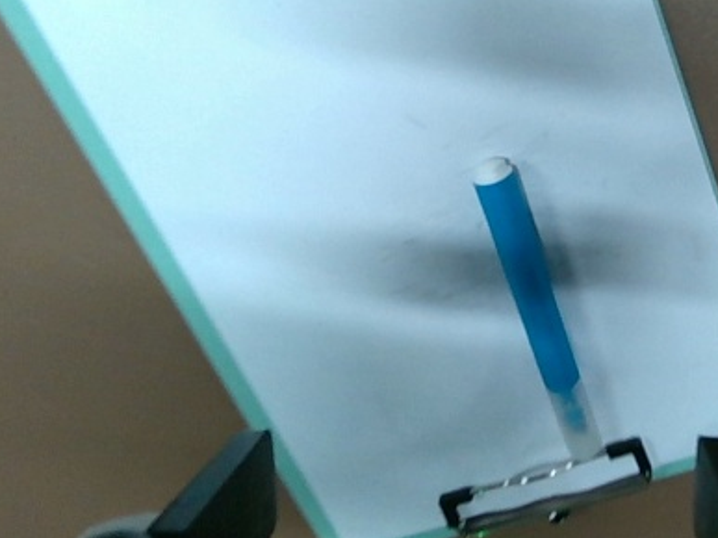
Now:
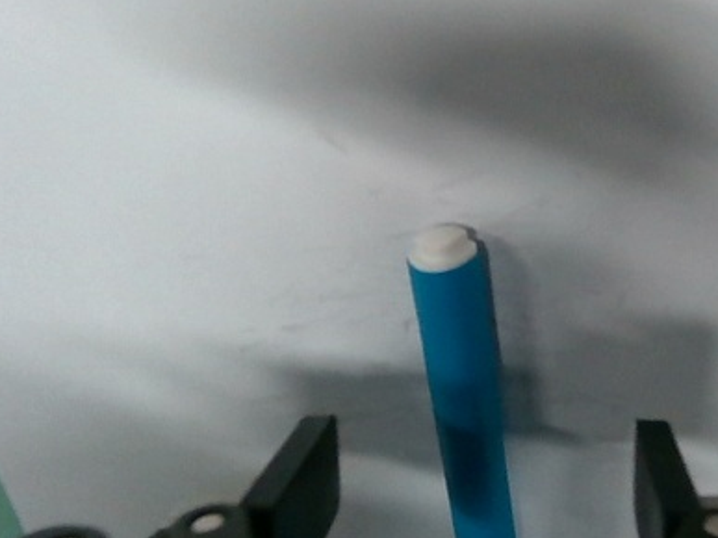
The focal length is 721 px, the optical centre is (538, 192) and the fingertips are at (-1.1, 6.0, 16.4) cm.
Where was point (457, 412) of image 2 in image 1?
[519, 269]
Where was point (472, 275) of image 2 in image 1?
[512, 183]
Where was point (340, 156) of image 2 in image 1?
[419, 128]
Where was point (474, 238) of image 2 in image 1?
[509, 163]
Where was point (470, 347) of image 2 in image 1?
[519, 227]
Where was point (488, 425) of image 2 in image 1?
[540, 276]
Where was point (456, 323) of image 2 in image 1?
[508, 213]
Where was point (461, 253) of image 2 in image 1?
[503, 171]
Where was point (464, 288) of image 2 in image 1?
[509, 192]
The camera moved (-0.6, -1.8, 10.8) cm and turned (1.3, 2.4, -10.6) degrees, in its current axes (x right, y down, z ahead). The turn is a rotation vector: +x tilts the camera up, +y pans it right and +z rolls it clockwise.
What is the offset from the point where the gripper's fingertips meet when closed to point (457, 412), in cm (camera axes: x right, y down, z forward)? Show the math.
Same point in image 1: (519, 269)
Lens distortion: small
Without the rotation = (519, 269) rotated by (-1.3, -2.4, 10.6) degrees = (473, 278)
Parallax in y = 278 - 412 = -134 px
Pixels from centre = 278 - 192 = 86 px
Depth = (focal length · move down - pixels from centre · move ahead) / parallax = (721 · (-1.8) - 86 · 10.8) / (-134) = (-1297.8 - 928.8) / (-134) = -2226.6 / (-134) = 16.6 cm
Right of the camera = (x - centre x) · depth / focal length = (457 - 538) · 16.6 / 721 = -1.9 cm
Down from the camera = (y - centre y) · depth / focal length = (412 - 192) · 16.6 / 721 = 5.1 cm
From the fingertips = (right, down, depth) - fingertips = (-1.9, 5.1, 16.6) - (-1.1, 6.0, 16.4) = (-0.8, -0.9, 0.2) cm
Would the fingertips close on that exact spot? yes
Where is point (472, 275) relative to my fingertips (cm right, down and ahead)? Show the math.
Same point in image 1: (512, 183)
Lens distortion: small
Without the rotation = (512, 183) rotated by (-1.3, -2.4, 10.6) degrees = (482, 192)
Parallax in y = 192 - 275 = -83 px
Pixels from centre = 192 - 192 = 0 px
Depth = (focal length · move down - pixels from centre · move ahead) / parallax = (721 · (-1.8) - 0 · 10.8) / (-83) = (-1297.8 - 0) / (-83) = -1297.8 / (-83) = 15.6 cm
Right of the camera = (x - centre x) · depth / focal length = (472 - 538) · 15.6 / 721 = -1.4 cm
Down from the camera = (y - centre y) · depth / focal length = (275 - 192) · 15.6 / 721 = 1.8 cm
From the fingertips = (right, down, depth) - fingertips = (-1.4, 1.8, 15.6) - (-1.1, 6.0, 16.4) = (-0.3, -4.2, -0.8) cm
Would the fingertips close on that exact spot? no
